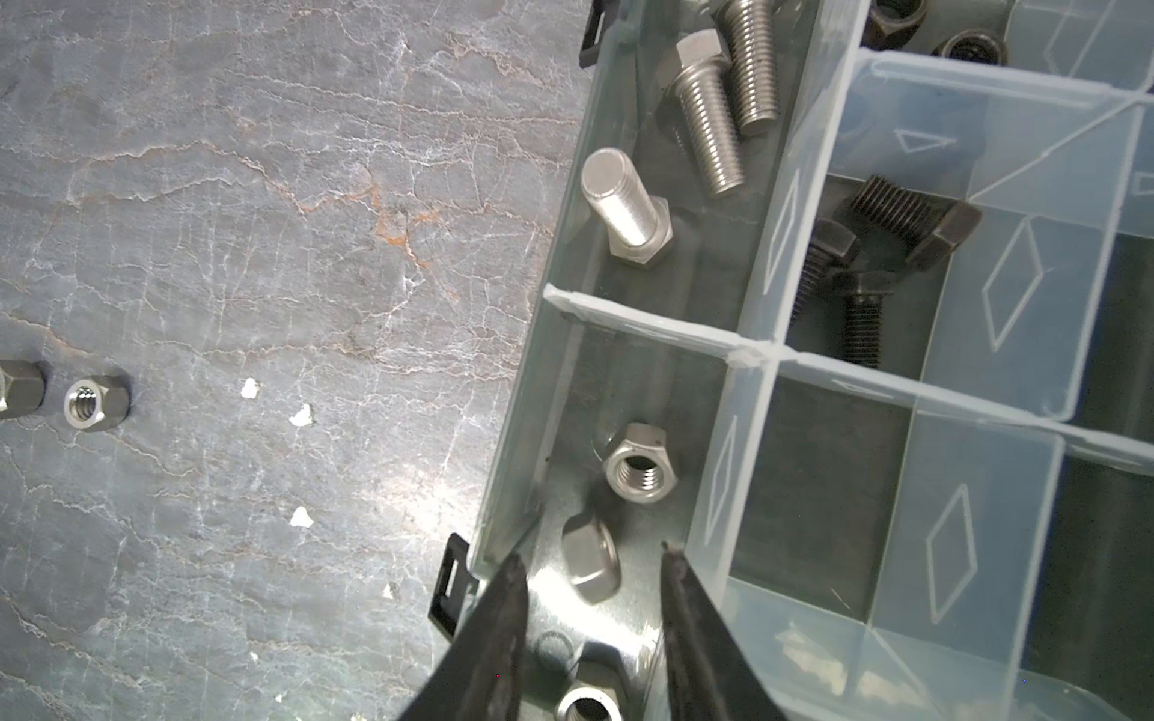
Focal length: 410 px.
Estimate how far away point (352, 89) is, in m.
0.186
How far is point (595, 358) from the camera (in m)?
0.160
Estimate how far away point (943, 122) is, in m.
0.113
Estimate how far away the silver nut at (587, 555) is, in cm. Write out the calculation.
True size: about 2.0 cm
Endpoints: (565, 563), (615, 547)
Size in the image = sqrt((615 - 565)^2 + (563 - 547)^2) = 52 px
Distance from the camera = focal length * true size / size in the image = 410 * 2.0 / 52 = 15.8 cm
